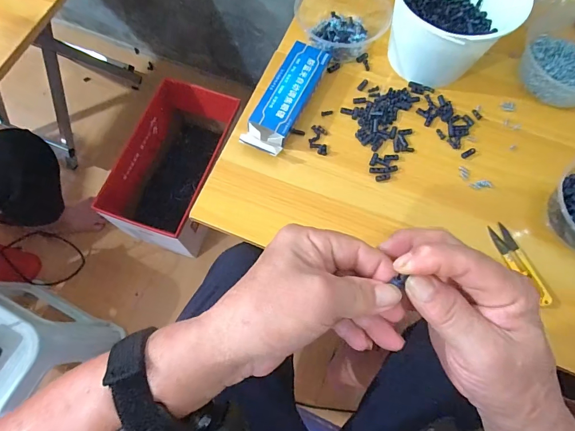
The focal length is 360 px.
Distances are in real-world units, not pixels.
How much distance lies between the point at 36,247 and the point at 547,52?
3.751 feet

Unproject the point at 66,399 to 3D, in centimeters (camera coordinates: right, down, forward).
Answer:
(-12.9, 10.7, 20.5)

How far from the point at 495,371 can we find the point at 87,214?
1.009 meters

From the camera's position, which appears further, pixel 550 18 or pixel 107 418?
pixel 550 18

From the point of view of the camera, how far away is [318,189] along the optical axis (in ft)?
1.603

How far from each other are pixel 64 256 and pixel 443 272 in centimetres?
99.6

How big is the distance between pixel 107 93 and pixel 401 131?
108.7 cm

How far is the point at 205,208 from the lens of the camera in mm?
478

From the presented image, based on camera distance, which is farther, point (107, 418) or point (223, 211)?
point (223, 211)

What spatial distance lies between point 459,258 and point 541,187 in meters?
0.359

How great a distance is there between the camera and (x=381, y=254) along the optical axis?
0.235m

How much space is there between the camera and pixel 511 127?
0.514 metres

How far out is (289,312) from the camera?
0.197 meters

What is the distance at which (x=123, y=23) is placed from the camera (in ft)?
3.659

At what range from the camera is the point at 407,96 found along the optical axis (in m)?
0.529

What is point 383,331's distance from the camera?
23.6 cm

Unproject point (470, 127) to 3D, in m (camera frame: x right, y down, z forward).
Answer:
(0.252, -0.123, 0.512)

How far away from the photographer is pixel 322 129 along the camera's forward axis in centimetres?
51.1

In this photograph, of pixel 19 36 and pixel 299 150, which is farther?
pixel 19 36

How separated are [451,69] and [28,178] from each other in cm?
75.7

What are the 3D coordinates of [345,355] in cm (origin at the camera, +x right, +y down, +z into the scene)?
(12.1, 29.3, 76.4)

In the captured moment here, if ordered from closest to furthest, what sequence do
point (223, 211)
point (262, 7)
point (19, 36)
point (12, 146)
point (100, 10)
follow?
point (223, 211), point (19, 36), point (12, 146), point (262, 7), point (100, 10)

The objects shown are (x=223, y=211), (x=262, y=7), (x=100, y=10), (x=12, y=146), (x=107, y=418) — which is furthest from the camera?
(x=100, y=10)
